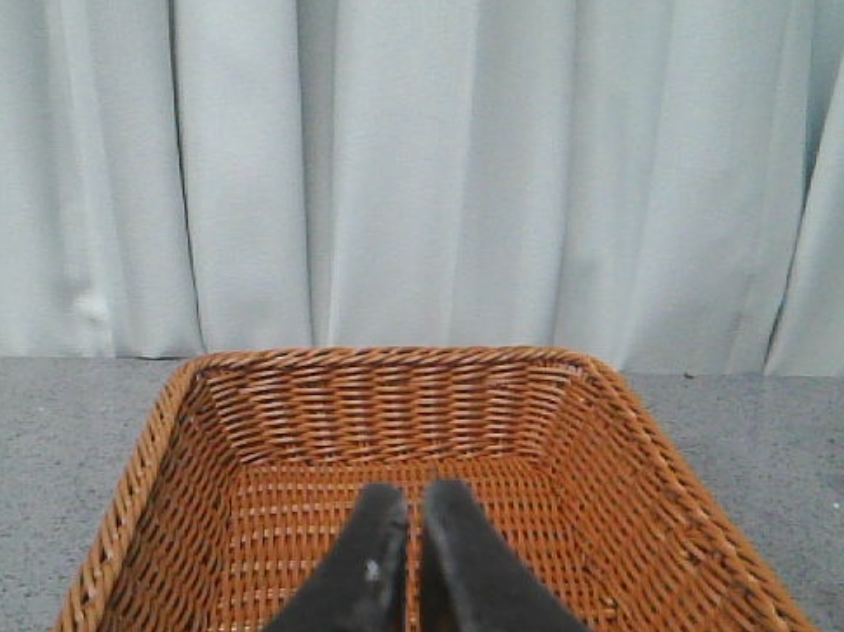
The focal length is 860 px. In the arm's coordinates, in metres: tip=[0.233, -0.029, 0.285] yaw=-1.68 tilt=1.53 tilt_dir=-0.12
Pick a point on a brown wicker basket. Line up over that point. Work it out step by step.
Brown wicker basket: pixel (261, 443)
Going straight down, the gripper lands: below the image
Gap right in the image ~ -0.064 m
Gap up in the image ~ 0.325 m
Image right, in the arm's axes = (cos(yaw), sin(yaw)) = (cos(-1.68), sin(-1.68)) = (-0.109, -0.994)
Image up, in the arm's axes = (-sin(yaw), cos(yaw)) = (0.994, -0.109)
Move = gap right * image right + gap up * image up = -0.064 * (-0.109, -0.994) + 0.325 * (0.994, -0.109) = (0.330, 0.028) m
New position = tip + move = (0.233, -0.029) + (0.330, 0.028) = (0.563, -0.001) m
Length of the move = sqrt(0.330**2 + 0.028**2) = 0.331 m
Lined up before moving (within 0.02 m)? 0.331 >= 0.02, so no
